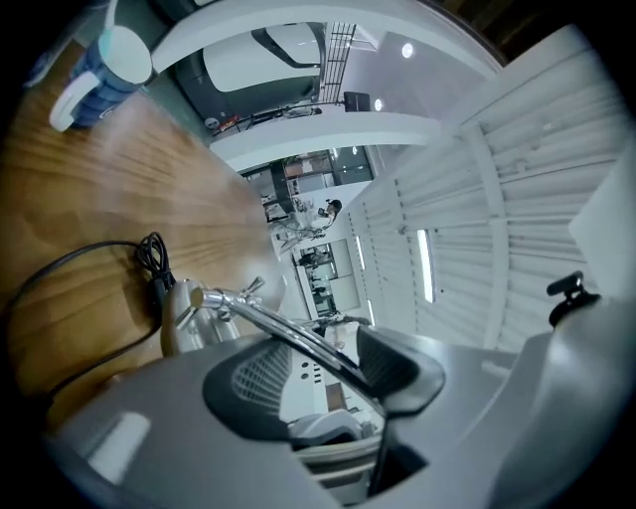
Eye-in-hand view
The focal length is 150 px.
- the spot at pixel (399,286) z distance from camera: 3.2 metres.
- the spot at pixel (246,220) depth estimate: 0.5 metres.
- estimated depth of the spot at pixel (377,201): 3.4 metres.
